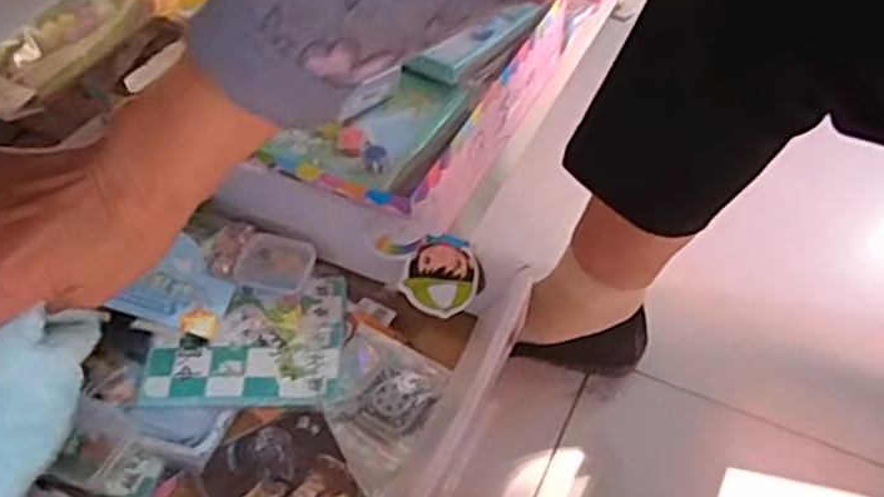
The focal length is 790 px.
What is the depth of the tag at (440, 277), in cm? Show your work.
Endpoints: (468, 242), (418, 310)
True size ≈ 5.3 cm
Apparent size = √((468 − 418)² + (310 − 242)²) = 84 px
Depth = focal length × true size / apparent size = 790 × 5.3 / 84 = 49.8 cm
